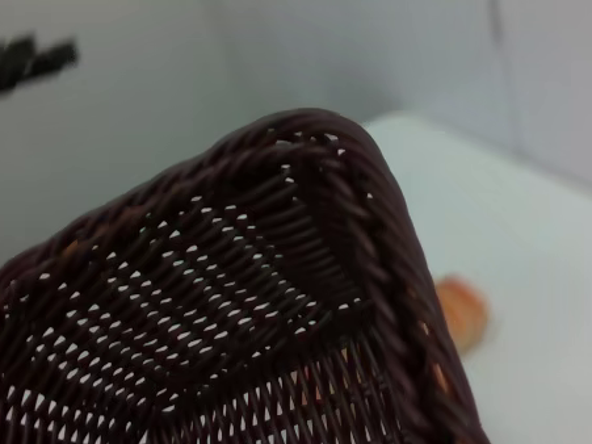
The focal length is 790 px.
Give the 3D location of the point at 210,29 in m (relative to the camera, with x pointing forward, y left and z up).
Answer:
(1.070, 0.114, 0.257)

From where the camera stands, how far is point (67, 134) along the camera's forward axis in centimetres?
101.3

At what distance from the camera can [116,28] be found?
1000 mm

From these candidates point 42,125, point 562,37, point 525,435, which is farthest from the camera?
point 42,125

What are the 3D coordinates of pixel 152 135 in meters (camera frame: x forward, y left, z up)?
(1.081, 0.195, 0.117)

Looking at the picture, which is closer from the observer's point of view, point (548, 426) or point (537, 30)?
point (548, 426)

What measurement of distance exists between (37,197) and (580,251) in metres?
0.688

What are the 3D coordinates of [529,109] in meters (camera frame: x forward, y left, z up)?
(0.712, -0.207, 0.099)

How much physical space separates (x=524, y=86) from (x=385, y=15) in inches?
8.02

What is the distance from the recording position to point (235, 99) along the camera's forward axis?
3.707 ft

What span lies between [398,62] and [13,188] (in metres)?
0.502

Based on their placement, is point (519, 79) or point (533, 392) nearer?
point (533, 392)

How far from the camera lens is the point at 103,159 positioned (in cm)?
105.5

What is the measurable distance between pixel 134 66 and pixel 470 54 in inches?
18.37

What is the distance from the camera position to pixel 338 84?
1032 millimetres

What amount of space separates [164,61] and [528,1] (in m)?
0.540

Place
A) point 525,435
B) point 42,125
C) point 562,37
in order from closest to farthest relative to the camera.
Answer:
1. point 525,435
2. point 562,37
3. point 42,125

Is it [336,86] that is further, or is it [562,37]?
[336,86]

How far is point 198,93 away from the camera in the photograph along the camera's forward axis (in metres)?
1.094

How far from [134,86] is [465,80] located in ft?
1.508

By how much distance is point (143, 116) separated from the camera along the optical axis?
3.492 ft

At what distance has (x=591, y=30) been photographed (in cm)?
59.7

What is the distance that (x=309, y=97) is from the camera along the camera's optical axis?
1133 mm
